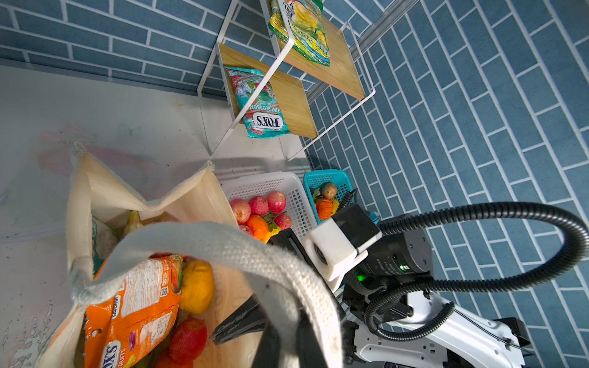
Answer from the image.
**Is point (494, 334) less than 500 millimetres from the camera?**
yep

**For the orange packet at (133, 302) and the yellow fruit at (196, 285), which is farther from the camera?**
the yellow fruit

**Point (474, 159) — depth?**
553 millimetres

**dist the orange packet at (133, 302) to the yellow fruit at (196, 285)?**
94 millimetres

**Can you tell me which is farther away, point (338, 80) or point (474, 51)?**
point (474, 51)

**As seen in the photo, which lies farther from the camera: point (440, 258) or point (289, 35)?**
point (440, 258)

**What distance separates point (402, 30) from the camera?**
625 millimetres

